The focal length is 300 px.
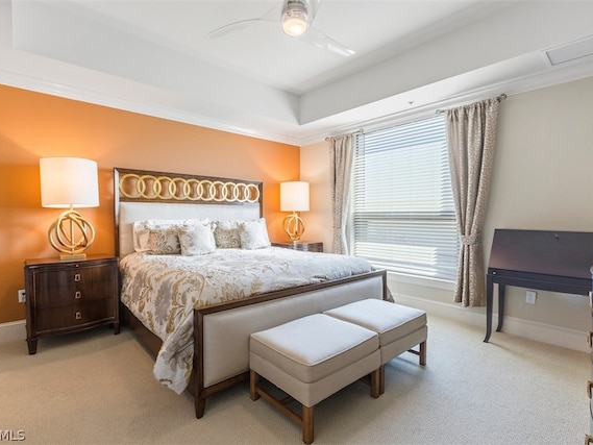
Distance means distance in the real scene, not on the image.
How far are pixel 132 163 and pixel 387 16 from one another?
3130 millimetres

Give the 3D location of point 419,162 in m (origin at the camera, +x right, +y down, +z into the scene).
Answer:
(1.58, -0.78, 3.97)

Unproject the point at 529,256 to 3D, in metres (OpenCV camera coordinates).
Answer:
(2.10, 0.31, 2.82)

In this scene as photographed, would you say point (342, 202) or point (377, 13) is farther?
point (342, 202)

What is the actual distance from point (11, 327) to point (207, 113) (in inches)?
124

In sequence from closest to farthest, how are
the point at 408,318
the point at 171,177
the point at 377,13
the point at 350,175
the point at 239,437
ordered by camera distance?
the point at 239,437 < the point at 408,318 < the point at 377,13 < the point at 171,177 < the point at 350,175

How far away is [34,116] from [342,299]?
3.50 metres

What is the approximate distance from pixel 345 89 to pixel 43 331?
13.6 ft

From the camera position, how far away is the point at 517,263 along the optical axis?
2807 mm

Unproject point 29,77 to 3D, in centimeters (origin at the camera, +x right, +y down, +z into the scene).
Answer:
(-262, -142, 286)

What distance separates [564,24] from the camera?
245 centimetres

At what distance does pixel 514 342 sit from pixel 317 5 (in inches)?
133

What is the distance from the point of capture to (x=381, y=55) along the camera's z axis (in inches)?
135

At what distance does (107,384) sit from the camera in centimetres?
213

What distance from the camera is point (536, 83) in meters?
3.02

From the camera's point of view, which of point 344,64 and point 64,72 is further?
point 344,64

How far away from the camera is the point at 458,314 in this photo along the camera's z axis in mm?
3577

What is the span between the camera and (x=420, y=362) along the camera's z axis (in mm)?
2470

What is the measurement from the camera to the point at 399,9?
267 centimetres

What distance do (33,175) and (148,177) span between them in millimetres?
1104

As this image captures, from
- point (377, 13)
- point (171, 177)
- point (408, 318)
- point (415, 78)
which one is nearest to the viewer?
point (408, 318)

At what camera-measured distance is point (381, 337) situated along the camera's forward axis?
6.69 feet

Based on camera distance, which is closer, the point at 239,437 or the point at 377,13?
the point at 239,437
